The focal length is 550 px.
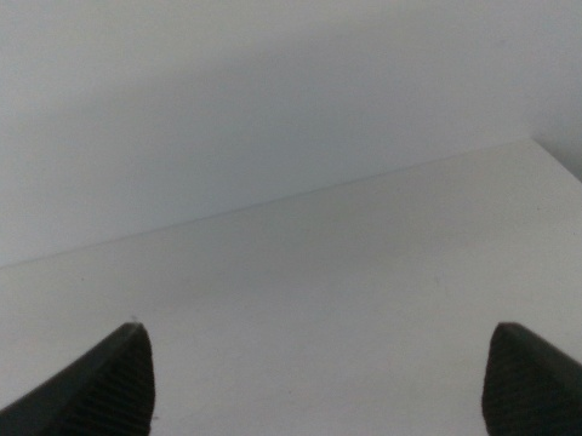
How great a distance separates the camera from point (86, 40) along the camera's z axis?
590 millimetres

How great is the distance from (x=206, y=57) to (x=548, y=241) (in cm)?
38.8

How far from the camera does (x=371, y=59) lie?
0.598m

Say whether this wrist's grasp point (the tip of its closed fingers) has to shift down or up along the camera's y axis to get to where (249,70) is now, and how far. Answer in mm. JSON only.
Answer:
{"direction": "up", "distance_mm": 194}

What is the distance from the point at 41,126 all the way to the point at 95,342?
0.916ft

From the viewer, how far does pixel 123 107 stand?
2.056 feet

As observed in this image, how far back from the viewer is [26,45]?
1.944 feet

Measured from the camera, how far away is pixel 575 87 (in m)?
0.612

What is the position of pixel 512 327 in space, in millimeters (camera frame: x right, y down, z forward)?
(45, 22, 113)

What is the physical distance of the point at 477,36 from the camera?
585 mm

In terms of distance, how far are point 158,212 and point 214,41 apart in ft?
0.745

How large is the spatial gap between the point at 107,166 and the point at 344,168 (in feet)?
0.943

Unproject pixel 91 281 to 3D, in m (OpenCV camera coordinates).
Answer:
(-0.224, 0.071, 0.617)

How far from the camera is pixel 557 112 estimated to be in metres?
0.626

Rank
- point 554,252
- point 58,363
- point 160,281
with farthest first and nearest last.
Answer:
point 160,281, point 58,363, point 554,252

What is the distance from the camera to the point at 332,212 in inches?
23.90

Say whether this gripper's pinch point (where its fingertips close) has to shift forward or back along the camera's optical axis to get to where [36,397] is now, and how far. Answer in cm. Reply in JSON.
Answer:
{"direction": "back", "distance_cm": 3.4}

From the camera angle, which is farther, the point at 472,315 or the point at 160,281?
the point at 160,281

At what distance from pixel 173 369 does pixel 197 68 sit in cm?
33.2

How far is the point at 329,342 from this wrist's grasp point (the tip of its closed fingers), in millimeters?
305

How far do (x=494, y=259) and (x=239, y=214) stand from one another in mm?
317

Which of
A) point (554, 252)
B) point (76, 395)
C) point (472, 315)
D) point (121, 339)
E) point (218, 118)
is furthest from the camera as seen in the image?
point (218, 118)

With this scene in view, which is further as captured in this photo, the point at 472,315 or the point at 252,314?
the point at 252,314

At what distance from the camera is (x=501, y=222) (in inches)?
19.69

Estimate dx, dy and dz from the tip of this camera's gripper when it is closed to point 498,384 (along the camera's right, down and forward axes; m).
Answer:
(0.035, 0.002, -0.008)

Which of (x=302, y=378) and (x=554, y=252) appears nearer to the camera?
(x=302, y=378)

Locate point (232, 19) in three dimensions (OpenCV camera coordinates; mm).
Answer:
(-62, -209, 579)
